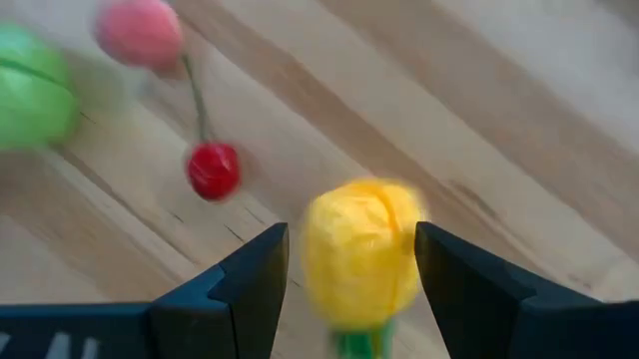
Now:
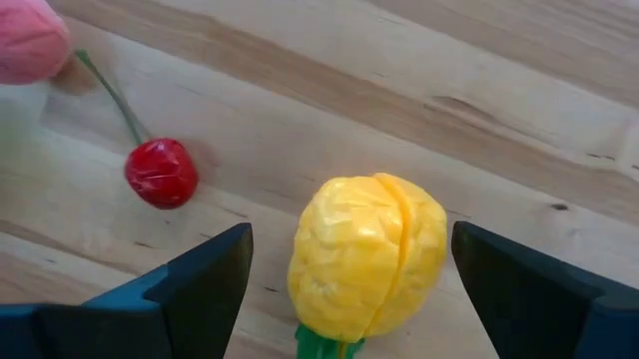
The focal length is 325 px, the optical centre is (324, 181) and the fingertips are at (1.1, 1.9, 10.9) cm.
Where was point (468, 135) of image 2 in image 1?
[470, 223]
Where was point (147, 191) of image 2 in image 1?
[198, 183]
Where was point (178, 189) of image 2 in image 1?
[221, 188]
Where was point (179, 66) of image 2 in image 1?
[253, 86]
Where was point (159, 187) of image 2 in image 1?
[208, 183]
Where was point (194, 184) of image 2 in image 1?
[233, 186]
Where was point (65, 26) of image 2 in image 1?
[181, 33]
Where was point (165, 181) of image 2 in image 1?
[214, 180]
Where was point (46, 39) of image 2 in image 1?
[165, 40]
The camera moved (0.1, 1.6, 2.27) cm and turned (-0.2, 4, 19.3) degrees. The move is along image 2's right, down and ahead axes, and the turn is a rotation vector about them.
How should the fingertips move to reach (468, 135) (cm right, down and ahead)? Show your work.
Same point in image 1: (470, 223)
Lens distortion: small
Without the rotation = (470, 223) rotated by (0.2, -4, -19.3) degrees = (449, 175)
Parallax in y = 175 − 135 = 40 px
Pixels from centre = 175 − 181 = -6 px
Depth = (focal length × move down − pixels from centre × move ahead) ÷ parallax = (325 × 1.6 − (-6) × 2.27) ÷ 40 = (520 − (-13.62)) ÷ 40 = 533.62 ÷ 40 = 13.3 cm
Right of the camera = (x − centre x) × depth ÷ focal length = (468 − 324) × 13.3 ÷ 325 = 5.9 cm
Down from the camera = (y − centre y) × depth ÷ focal length = (135 − 181) × 13.3 ÷ 325 = -1.9 cm
Offset = (right, down, depth) − fingertips = (5.9, -1.9, 13.3) − (1.1, 1.9, 10.9) = (4.8, -3.8, 2.4) cm
If I closed now, would that point be between the fingertips? no
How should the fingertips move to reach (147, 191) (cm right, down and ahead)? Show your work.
Same point in image 1: (198, 183)
Lens distortion: small
Without the rotation = (198, 183) rotated by (0.2, -4, -19.3) degrees = (179, 229)
Parallax in y = 229 − 191 = 38 px
Pixels from centre = 229 − 181 = 48 px
Depth = (focal length × move down − pixels from centre × move ahead) ÷ parallax = (325 × 1.6 − 48 × 2.27) ÷ 38 = (520 − 108.96) ÷ 38 = 411.04 ÷ 38 = 10.8 cm
Right of the camera = (x − centre x) × depth ÷ focal length = (147 − 324) × 10.8 ÷ 325 = -5.9 cm
Down from the camera = (y − centre y) × depth ÷ focal length = (191 − 181) × 10.8 ÷ 325 = 0.3 cm
Offset = (right, down, depth) − fingertips = (-5.9, 0.3, 10.8) − (1.1, 1.9, 10.9) = (-7.0, -1.6, -0.1) cm
If I closed now, would that point be between the fingertips? no
